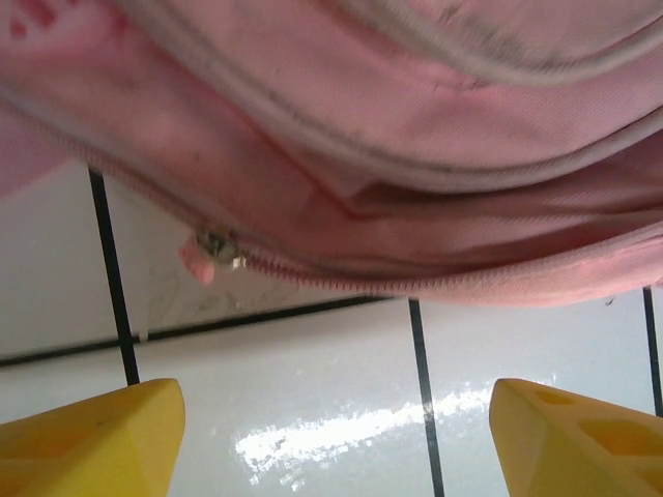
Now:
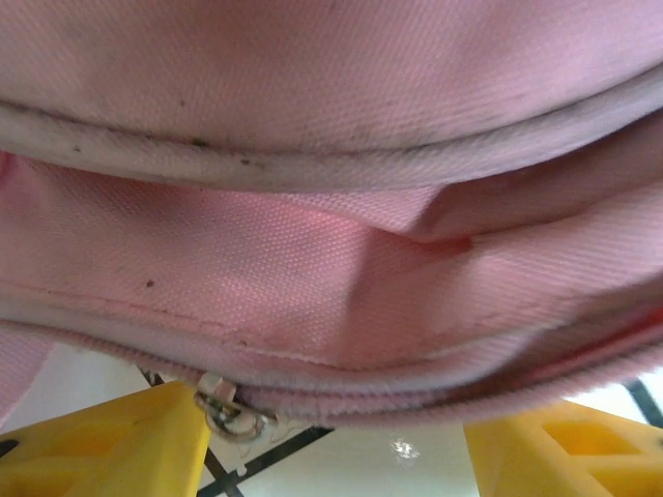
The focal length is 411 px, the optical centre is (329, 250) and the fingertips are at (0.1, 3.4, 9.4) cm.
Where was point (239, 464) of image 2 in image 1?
[145, 330]
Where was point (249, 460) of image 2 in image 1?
[153, 330]
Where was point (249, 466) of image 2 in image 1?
[152, 335]
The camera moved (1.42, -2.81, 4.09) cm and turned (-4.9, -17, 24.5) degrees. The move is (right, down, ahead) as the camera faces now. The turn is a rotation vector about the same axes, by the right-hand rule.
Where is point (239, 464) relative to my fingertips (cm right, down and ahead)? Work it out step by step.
Match in image 1: (145, 330)
Lens distortion: small
Corrected for the turn = (145, 330) rotated by (4.9, 17, -24.5) degrees = (313, 329)
Shift in y = 329 - 464 = -135 px
Pixels from centre = 329 - 250 = 79 px
Depth = (focal length * move down - pixels from centre * move ahead) / shift = (411 * (-2.81) - 79 * 4.09) / (-135) = (-1154.91 - 323.11) / (-135) = -1478.02 / (-135) = 10.9 cm
Right of the camera = (x - centre x) * depth / focal length = (239 - 329) * 10.9 / 411 = -2.4 cm
Down from the camera = (y - centre y) * depth / focal length = (464 - 250) * 10.9 / 411 = 5.7 cm
From the fingertips = (right, down, depth) - fingertips = (-2.4, 5.7, 10.9) - (0.1, 3.4, 9.4) = (-2.5, 2.3, 1.5) cm
Is that point where the fingertips would close? no
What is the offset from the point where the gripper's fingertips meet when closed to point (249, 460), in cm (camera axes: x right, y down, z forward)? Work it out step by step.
Match in image 1: (153, 330)
Lens distortion: small
Corrected for the turn = (153, 330) rotated by (4.9, 17, -24.5) degrees = (320, 327)
Shift in y = 327 - 460 = -133 px
Pixels from centre = 327 - 250 = 77 px
Depth = (focal length * move down - pixels from centre * move ahead) / shift = (411 * (-2.81) - 77 * 4.09) / (-133) = (-1154.91 - 314.93) / (-133) = -1469.84 / (-133) = 11.1 cm
Right of the camera = (x - centre x) * depth / focal length = (249 - 329) * 11.1 / 411 = -2.2 cm
Down from the camera = (y - centre y) * depth / focal length = (460 - 250) * 11.1 / 411 = 5.7 cm
From the fingertips = (right, down, depth) - fingertips = (-2.2, 5.7, 11.1) - (0.1, 3.4, 9.4) = (-2.3, 2.3, 1.7) cm
Is that point where the fingertips would close? no
